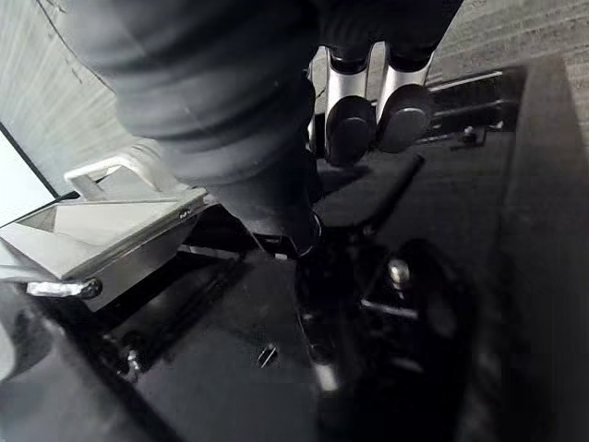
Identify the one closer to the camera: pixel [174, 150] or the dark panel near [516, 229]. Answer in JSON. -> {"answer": "pixel [174, 150]"}
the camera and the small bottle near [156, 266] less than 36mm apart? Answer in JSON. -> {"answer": null}
